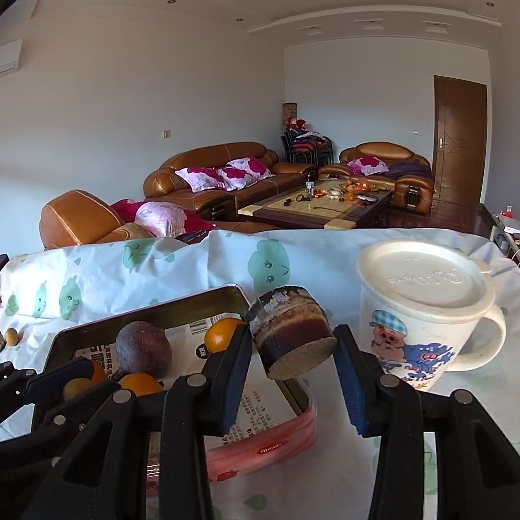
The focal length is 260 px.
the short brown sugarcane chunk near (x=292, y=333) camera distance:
9.7 centimetres
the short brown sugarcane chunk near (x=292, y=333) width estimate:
3.2 centimetres
